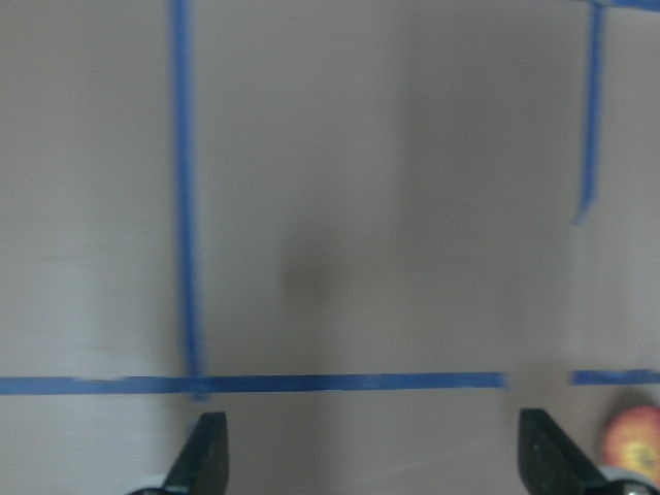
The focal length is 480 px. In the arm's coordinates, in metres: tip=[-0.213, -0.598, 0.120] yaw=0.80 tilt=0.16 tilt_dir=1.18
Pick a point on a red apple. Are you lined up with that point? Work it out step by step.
Red apple: at (631, 440)
Spot straight below the gripper: (323, 332)
Gap right in the picture ≈ 0.205 m
Gap up in the picture ≈ -0.084 m
Picture right, in the arm's axes = (cos(yaw), sin(yaw)) = (cos(0.80), sin(0.80)) = (0.697, 0.717)
Picture up, in the arm's axes = (-sin(yaw), cos(yaw)) = (-0.717, 0.697)
Move = gap right × picture right + gap up × picture up = 0.205 × (0.697, 0.717) + (-0.084) × (-0.717, 0.697) = (0.203, 0.088) m
Goal = tip + move = (-0.213, -0.598) + (0.203, 0.088) = (-0.010, -0.510) m
Length of the move = √(0.203² + 0.088²) = 0.221 m
Lined up (within 0.02 m)? 0.221 ≥ 0.02, so no
